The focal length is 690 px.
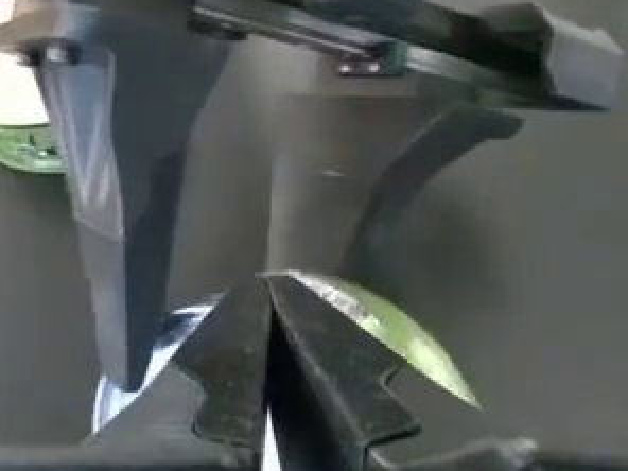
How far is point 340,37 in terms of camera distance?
14.9cm

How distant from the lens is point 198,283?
0.220 metres

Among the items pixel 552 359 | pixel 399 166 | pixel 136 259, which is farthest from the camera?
pixel 552 359

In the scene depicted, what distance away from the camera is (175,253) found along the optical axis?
0.735ft

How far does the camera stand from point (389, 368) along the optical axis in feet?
0.252

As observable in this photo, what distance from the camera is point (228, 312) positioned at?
0.292ft

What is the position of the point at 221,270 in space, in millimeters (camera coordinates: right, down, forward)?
(-30, 11, 222)

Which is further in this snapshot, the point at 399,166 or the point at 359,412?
the point at 399,166

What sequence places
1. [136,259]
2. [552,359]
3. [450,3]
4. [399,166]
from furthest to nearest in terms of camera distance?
[450,3] → [552,359] → [399,166] → [136,259]

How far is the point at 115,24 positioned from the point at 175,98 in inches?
0.70

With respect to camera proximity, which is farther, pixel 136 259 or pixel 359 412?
pixel 136 259

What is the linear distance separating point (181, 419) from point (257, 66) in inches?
8.46

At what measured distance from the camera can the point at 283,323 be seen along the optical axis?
88 mm

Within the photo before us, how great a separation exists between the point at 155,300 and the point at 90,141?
3.6 centimetres

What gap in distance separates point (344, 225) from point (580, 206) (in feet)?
0.342

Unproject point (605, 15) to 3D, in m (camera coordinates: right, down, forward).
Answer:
(0.109, -0.083, 0.273)

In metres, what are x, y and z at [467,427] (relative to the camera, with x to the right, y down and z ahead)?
(0.013, 0.017, 0.065)

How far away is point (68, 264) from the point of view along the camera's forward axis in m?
0.222

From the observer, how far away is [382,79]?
0.163 m

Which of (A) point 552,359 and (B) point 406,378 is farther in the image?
(A) point 552,359

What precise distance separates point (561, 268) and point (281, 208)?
9.5 centimetres

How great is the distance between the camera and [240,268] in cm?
22.2

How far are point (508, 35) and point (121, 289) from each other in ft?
0.358
